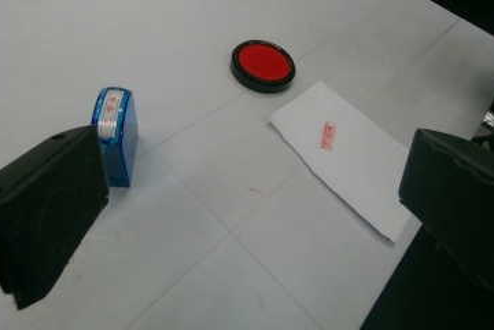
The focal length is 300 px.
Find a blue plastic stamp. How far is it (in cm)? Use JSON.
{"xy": [114, 113], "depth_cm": 18.4}
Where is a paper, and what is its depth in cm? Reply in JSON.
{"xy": [356, 157], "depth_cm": 28.1}
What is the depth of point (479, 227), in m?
0.065
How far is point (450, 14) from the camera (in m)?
0.490
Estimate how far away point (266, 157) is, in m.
0.260
